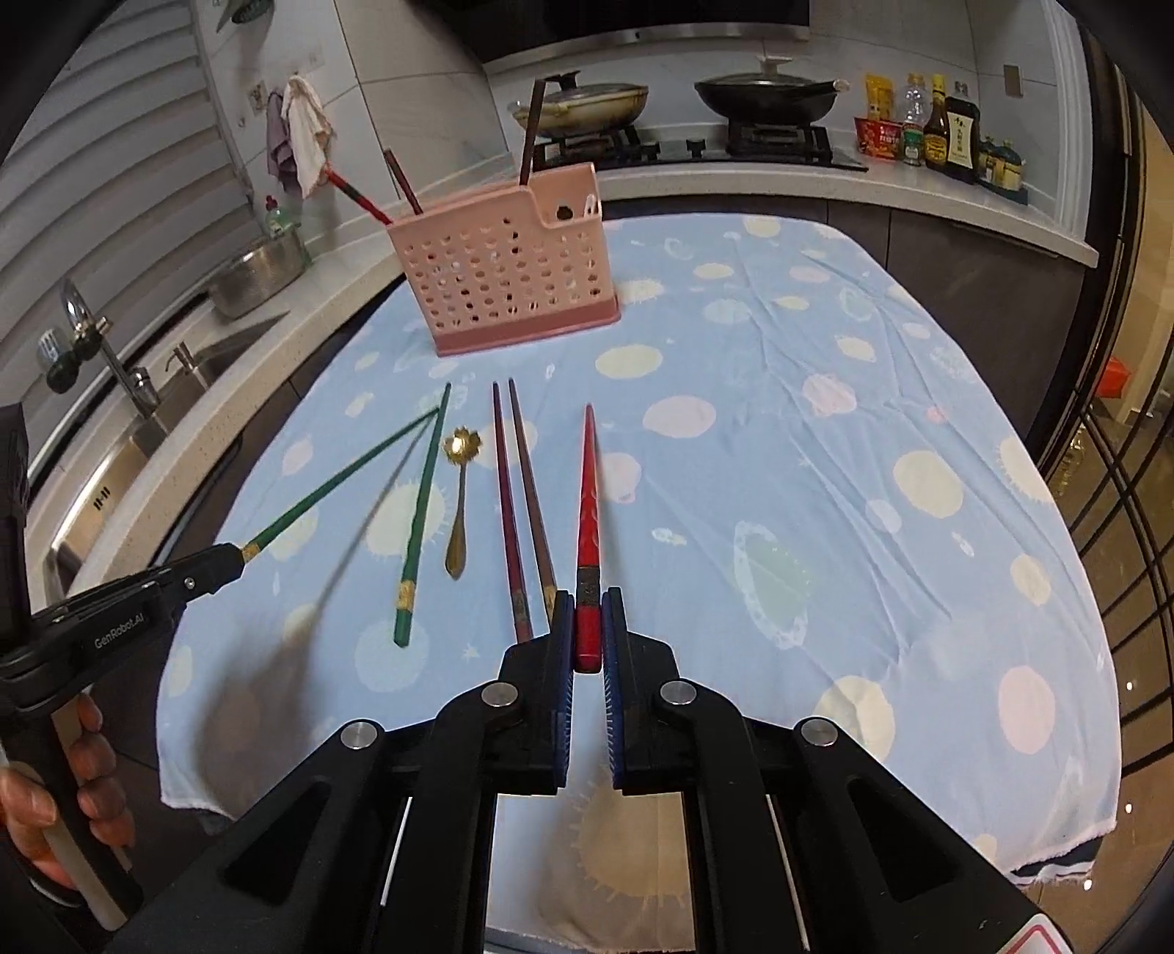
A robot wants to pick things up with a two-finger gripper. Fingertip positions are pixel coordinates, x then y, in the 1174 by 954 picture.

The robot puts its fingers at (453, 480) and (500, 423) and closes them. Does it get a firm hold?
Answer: No

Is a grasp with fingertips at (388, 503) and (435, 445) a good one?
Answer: No

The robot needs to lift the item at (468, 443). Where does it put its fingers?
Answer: [[437, 485], [484, 415]]

